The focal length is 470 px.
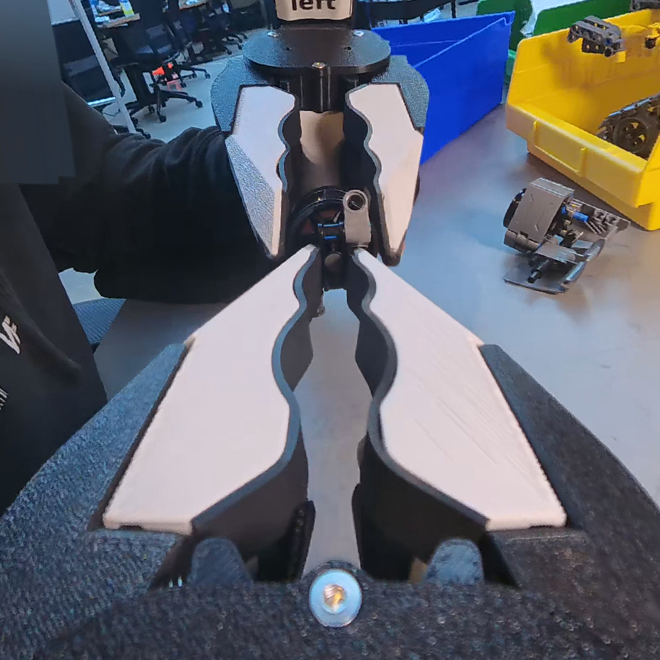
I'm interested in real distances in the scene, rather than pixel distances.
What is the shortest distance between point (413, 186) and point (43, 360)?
21.4cm

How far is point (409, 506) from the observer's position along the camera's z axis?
0.236 feet

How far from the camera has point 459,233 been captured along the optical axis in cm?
36.9

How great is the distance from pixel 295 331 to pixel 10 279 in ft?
0.737

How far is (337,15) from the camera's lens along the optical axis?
0.752 ft

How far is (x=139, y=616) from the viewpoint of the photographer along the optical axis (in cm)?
5.3

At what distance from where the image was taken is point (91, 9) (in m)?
3.717

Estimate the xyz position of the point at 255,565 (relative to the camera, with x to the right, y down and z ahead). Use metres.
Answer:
(-0.029, 0.095, 0.200)

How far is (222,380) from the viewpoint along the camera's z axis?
0.087m

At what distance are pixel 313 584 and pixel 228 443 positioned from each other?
0.027m

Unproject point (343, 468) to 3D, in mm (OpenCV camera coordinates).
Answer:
(7, 65, 230)

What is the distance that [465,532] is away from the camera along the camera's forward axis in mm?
65

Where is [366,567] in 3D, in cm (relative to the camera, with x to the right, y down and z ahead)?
(1.5, 9.3, 19.3)

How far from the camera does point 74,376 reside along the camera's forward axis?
0.275 meters

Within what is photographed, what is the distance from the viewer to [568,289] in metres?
0.290
